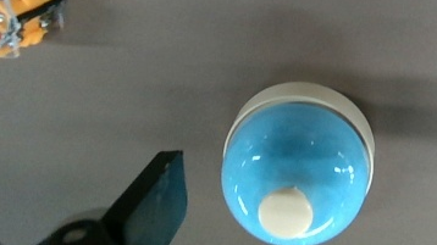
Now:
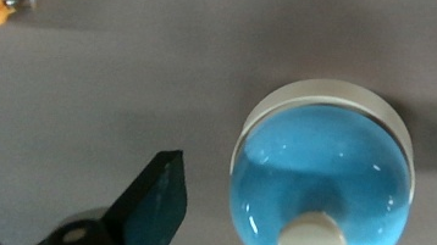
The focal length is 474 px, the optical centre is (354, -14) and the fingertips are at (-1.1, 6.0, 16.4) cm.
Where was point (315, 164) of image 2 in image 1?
[289, 150]
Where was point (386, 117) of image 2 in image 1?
[349, 112]
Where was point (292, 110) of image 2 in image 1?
[272, 107]
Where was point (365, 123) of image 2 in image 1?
[330, 117]
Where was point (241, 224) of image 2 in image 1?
[231, 202]
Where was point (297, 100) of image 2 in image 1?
[276, 99]
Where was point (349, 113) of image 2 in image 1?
[317, 109]
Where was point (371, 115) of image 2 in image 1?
[336, 110]
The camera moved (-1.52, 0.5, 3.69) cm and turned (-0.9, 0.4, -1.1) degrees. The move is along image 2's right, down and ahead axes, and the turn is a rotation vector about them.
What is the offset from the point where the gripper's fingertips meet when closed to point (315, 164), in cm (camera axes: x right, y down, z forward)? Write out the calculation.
In image 1: (289, 150)
Lens distortion: small
With the camera's turn undone = (289, 150) rotated by (0.9, -0.4, 1.1) degrees = (283, 141)
Parallax in x = 283 - 315 = -32 px
Pixels from centre = 283 - 354 = -71 px
Depth = (focal length * move right - pixels from centre * move ahead) / parallax = (474 * (-1.52) - (-71) * 3.69) / (-32) = (-720.48 - (-261.99)) / (-32) = -458.49 / (-32) = 14.3 cm
Right of the camera = (x - centre x) * depth / focal length = (315 - 354) * 14.3 / 474 = -1.2 cm
Down from the camera = (y - centre y) * depth / focal length = (164 - (-14)) * 14.3 / 474 = 5.4 cm
Offset = (right, down, depth) - fingertips = (-1.2, 5.4, 14.3) - (-1.1, 6.0, 16.4) = (-0.1, -0.6, -2.1) cm
Between the fingers? yes
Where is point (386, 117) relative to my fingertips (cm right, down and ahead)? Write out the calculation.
In image 1: (349, 112)
Lens distortion: small
With the camera's turn undone = (349, 112) rotated by (0.9, -0.4, 1.1) degrees = (343, 104)
Parallax in x = 343 - 386 = -43 px
Pixels from centre = 343 - 354 = -11 px
Depth = (focal length * move right - pixels from centre * move ahead) / parallax = (474 * (-1.52) - (-11) * 3.69) / (-43) = (-720.48 - (-40.59)) / (-43) = -679.89 / (-43) = 15.8 cm
Right of the camera = (x - centre x) * depth / focal length = (386 - 354) * 15.8 / 474 = 1.1 cm
Down from the camera = (y - centre y) * depth / focal length = (117 - (-14)) * 15.8 / 474 = 4.4 cm
Offset = (right, down, depth) - fingertips = (1.1, 4.4, 15.8) - (-1.1, 6.0, 16.4) = (2.2, -1.6, -0.6) cm
Between the fingers? maybe
